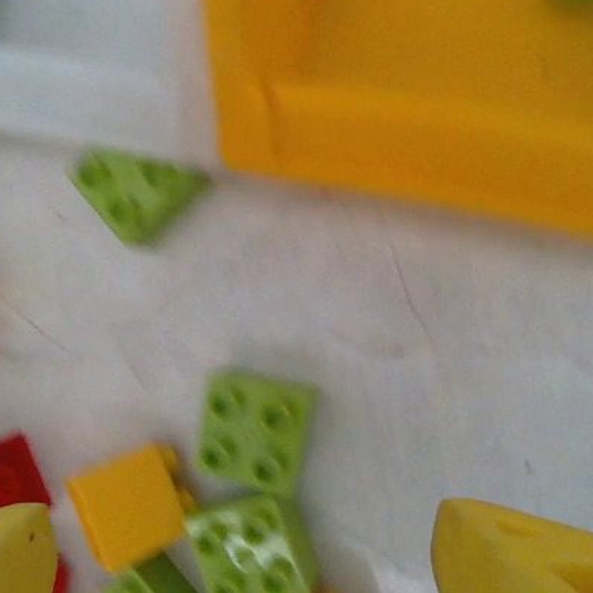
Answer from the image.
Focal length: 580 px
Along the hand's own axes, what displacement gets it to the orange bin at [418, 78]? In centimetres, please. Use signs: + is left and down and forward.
[-5.3, -5.9, 11.7]
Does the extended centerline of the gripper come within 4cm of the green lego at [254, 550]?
Nope
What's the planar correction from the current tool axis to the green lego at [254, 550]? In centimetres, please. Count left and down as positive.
[-0.5, 7.0]
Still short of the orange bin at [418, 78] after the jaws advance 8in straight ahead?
Nope
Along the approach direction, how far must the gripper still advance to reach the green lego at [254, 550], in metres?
0.058
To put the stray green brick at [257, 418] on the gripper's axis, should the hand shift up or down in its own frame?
down
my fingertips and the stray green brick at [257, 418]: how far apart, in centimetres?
7.8
